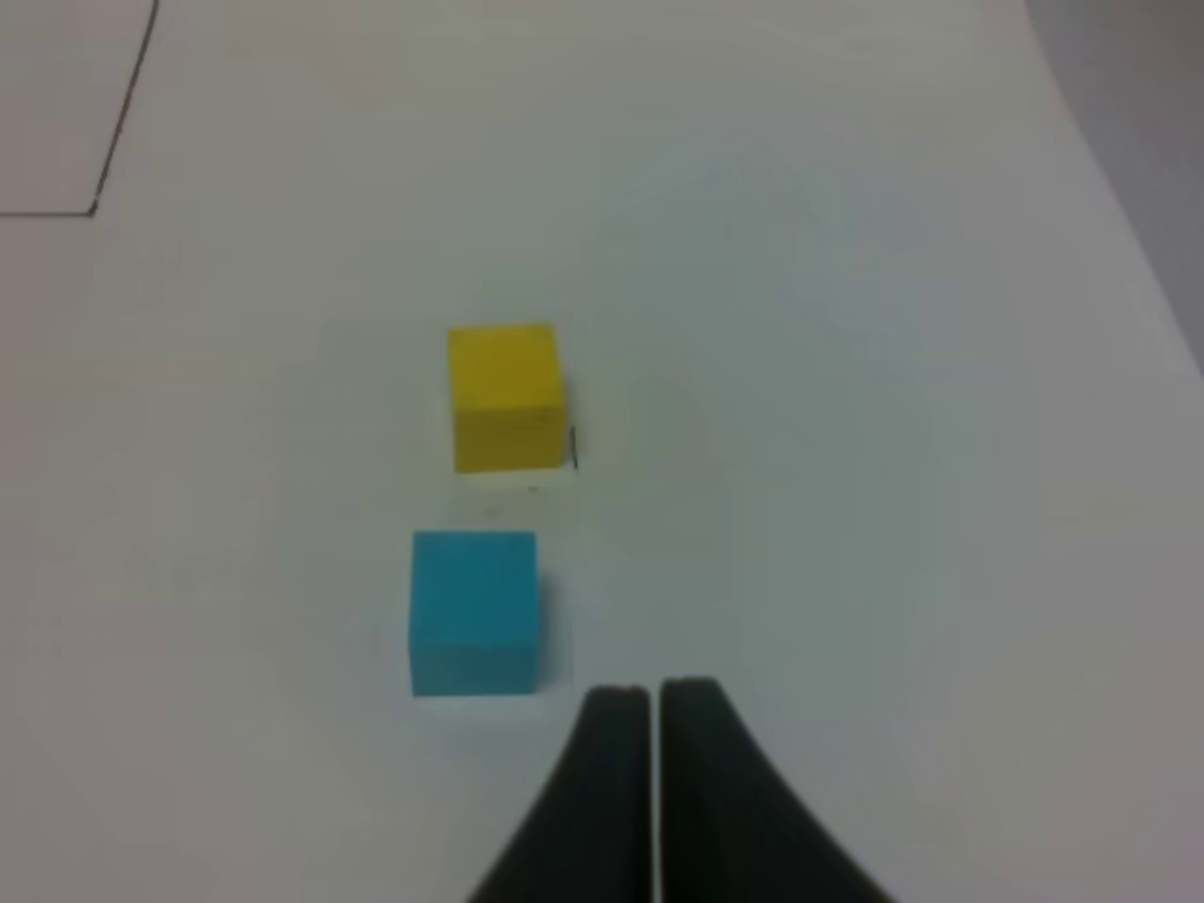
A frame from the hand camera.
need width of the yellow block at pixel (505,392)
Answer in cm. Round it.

About 4 centimetres.

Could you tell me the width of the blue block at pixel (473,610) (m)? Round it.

About 0.04 metres.

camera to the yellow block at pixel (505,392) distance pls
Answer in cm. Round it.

About 40 centimetres.

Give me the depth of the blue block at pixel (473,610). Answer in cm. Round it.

About 35 centimetres.

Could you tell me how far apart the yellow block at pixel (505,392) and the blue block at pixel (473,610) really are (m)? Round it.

About 0.09 metres.

